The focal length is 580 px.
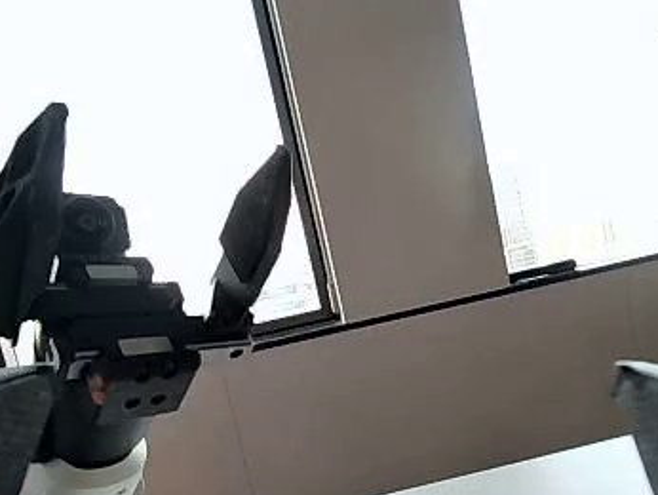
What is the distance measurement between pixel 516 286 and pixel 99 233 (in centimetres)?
134.4

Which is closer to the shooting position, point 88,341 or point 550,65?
point 88,341

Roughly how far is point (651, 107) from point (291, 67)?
3.346 feet

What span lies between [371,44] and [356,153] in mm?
262

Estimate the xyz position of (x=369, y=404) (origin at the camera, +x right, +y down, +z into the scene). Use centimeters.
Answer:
(10.3, 39.7, 141.8)

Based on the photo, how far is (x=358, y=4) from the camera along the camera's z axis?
5.043 ft

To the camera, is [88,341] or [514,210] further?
[514,210]

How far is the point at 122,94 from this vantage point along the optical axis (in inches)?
62.49

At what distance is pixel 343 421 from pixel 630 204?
40.57 inches

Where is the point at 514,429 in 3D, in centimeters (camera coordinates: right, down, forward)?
(48.0, 46.6, 142.1)

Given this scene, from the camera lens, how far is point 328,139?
1.510 metres

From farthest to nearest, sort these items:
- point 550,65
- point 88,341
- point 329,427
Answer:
point 550,65
point 329,427
point 88,341

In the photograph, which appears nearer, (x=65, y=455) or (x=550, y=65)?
(x=65, y=455)

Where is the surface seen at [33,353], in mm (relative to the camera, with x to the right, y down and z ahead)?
(-147, 53, 289)

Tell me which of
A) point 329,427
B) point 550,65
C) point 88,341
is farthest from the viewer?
point 550,65

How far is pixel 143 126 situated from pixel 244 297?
1.433 meters

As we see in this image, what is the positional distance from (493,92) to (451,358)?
747mm

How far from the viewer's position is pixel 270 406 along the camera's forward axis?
4.615 feet

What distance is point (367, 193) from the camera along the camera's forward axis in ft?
4.928

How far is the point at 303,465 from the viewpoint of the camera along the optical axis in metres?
1.391

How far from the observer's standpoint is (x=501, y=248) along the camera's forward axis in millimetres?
1506

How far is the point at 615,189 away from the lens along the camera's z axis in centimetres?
167.1

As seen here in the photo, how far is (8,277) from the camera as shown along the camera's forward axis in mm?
253
